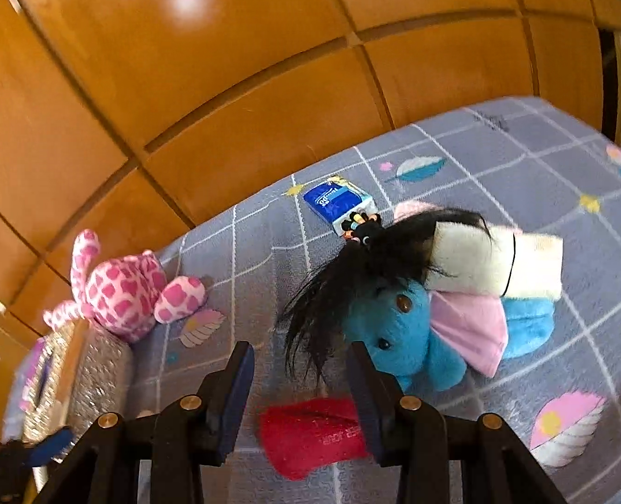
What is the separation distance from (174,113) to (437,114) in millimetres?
436

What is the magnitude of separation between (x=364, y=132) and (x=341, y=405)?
0.413 metres

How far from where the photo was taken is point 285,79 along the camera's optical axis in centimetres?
36.4

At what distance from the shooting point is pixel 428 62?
36.0 centimetres

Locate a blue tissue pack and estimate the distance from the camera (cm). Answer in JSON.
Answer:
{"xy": [336, 199], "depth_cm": 31.1}

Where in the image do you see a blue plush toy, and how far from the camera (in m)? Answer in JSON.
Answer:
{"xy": [403, 334], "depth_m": 0.158}

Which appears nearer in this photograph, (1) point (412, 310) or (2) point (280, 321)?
(1) point (412, 310)

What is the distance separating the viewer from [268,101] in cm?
38.2

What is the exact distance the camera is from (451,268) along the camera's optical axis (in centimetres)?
16.3

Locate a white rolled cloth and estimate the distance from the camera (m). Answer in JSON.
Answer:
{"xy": [496, 264], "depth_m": 0.159}

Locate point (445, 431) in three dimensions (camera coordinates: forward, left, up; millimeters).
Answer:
(59, -37, -48)

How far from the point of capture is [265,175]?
46.7cm

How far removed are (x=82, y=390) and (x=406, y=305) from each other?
312 millimetres

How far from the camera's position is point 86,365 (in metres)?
0.216

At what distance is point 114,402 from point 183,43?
0.472 metres

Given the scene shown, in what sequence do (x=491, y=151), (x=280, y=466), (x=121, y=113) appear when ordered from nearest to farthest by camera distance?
(x=280, y=466) → (x=491, y=151) → (x=121, y=113)

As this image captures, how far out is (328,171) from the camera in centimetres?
39.8

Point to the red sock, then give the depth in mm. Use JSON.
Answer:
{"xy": [311, 435], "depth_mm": 157}

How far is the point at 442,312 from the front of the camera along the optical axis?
0.540 ft

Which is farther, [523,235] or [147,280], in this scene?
[147,280]

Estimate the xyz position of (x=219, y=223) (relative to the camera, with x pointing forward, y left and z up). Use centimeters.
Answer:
(43.1, 14.4, 4.6)
